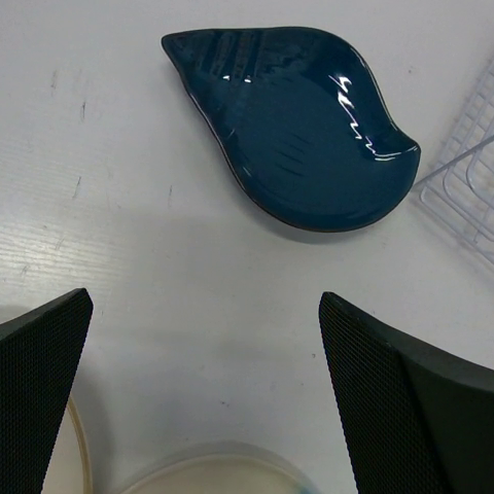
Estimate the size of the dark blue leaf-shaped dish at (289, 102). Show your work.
Actual span ≈ 17.2 cm
Opposite edges: (242, 29), (367, 224)
Span in pixels = √((367 − 242)² + (224 − 29)²) = 232 px
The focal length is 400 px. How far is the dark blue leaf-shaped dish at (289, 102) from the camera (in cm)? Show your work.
Distance from the camera = focal length × actual span ÷ span in pixels = 400 × 17.2 ÷ 232 = 29.7 cm
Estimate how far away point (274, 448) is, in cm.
28.6
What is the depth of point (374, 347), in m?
0.10
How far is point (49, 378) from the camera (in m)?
0.12
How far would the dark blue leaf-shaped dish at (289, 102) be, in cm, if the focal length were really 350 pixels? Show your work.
Distance from the camera = focal length × actual span ÷ span in pixels = 350 × 17.2 ÷ 232 = 25.9 cm
